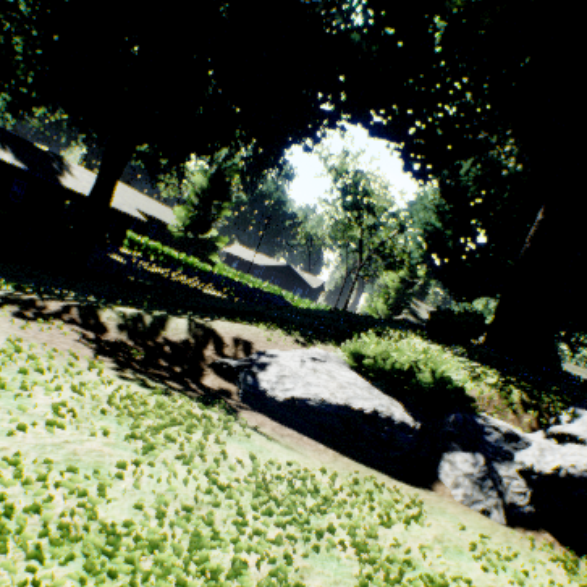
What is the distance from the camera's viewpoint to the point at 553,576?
708cm

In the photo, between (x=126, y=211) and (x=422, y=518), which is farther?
(x=126, y=211)

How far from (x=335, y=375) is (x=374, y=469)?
227 centimetres

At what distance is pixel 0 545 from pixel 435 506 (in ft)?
22.0

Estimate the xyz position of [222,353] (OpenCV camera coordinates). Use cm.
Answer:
(-161, 141, 1155)

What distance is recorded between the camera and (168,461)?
582 cm

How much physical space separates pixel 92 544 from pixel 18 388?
3.11m

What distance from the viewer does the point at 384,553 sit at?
5622mm

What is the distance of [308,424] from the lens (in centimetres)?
950

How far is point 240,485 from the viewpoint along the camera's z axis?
5.86 meters

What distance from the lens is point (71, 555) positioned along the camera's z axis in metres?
3.50

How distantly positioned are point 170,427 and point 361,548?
2.95 metres

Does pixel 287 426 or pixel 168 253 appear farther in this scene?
pixel 168 253

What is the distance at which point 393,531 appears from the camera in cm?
640

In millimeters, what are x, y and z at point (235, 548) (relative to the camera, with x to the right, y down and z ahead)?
(-533, 2342, 4440)

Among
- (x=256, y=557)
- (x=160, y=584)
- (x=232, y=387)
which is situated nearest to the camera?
(x=160, y=584)

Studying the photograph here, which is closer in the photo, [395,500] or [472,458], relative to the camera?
[395,500]

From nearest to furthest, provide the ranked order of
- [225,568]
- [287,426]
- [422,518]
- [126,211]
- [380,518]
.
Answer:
1. [225,568]
2. [380,518]
3. [422,518]
4. [287,426]
5. [126,211]

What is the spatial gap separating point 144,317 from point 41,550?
8547mm

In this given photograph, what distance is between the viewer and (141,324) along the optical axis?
11.5 meters

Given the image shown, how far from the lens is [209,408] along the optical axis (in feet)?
27.6

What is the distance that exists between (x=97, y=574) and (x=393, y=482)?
20.0 feet

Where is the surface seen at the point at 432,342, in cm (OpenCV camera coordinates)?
(428, 159, 1589)
